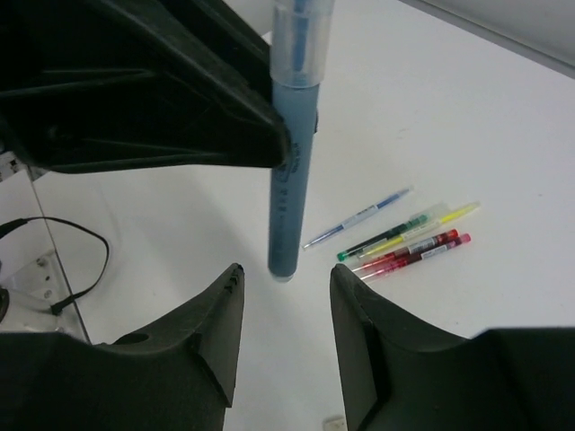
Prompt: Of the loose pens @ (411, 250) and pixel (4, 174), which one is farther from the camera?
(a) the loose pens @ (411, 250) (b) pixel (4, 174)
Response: b

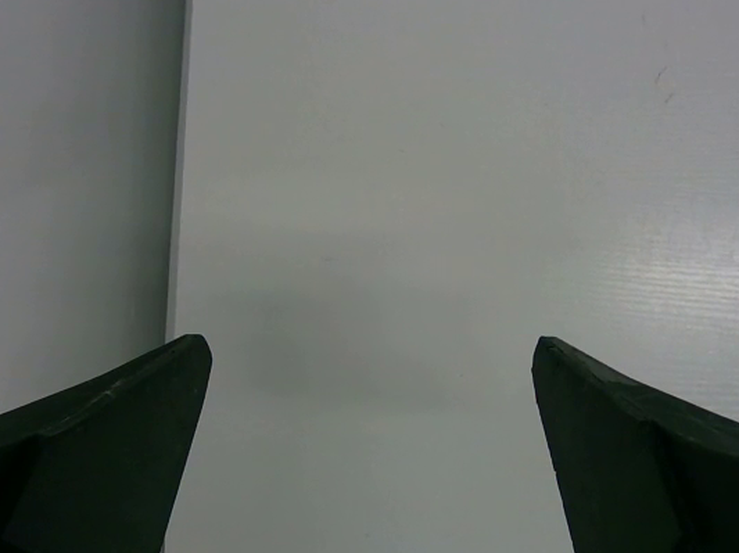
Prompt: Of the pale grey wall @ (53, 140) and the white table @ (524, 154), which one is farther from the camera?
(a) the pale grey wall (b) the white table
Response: a

